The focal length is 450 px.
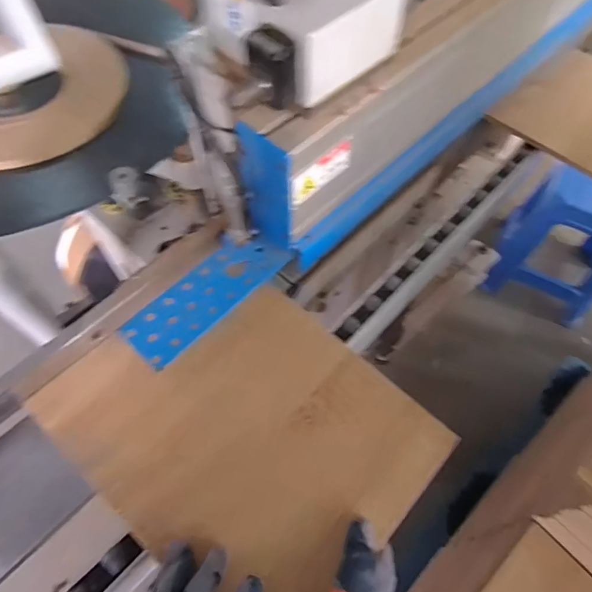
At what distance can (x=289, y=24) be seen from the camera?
437 mm

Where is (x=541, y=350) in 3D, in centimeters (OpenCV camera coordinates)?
(78.9, 17.6, 139.1)

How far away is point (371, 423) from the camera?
0.544 m

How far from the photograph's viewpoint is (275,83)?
17.73 inches

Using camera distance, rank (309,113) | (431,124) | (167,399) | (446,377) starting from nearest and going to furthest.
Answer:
(309,113)
(167,399)
(431,124)
(446,377)

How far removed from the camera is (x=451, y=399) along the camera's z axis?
5.005 ft

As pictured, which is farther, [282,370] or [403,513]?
[282,370]

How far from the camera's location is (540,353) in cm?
139.2

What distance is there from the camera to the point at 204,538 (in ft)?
1.645

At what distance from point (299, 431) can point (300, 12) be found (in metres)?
0.452

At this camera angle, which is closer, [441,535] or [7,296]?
[7,296]

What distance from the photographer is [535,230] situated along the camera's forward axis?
1.400m

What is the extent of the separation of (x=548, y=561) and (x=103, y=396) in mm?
678

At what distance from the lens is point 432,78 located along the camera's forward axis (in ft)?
1.924

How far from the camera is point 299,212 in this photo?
1.812 feet

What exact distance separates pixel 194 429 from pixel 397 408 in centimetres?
25.2

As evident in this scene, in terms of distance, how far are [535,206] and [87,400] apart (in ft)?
4.556

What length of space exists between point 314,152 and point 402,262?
0.875ft

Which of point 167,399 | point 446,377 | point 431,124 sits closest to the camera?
point 167,399

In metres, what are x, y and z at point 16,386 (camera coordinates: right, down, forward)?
(-0.332, 0.108, 0.559)

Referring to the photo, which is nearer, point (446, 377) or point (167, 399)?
point (167, 399)

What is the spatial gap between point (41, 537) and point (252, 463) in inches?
9.56

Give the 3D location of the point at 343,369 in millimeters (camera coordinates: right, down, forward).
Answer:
(64, 96, 583)
